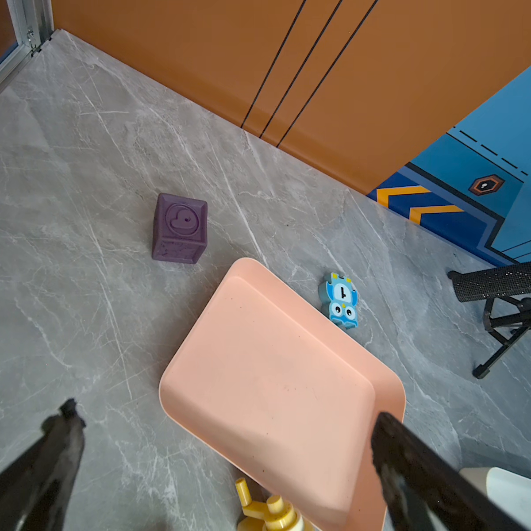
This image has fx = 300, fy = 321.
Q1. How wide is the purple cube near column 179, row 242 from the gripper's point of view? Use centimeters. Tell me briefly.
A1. Probably around 5.7 cm.

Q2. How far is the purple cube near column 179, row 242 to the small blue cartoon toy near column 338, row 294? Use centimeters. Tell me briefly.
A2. Best guess: 23.6 cm.

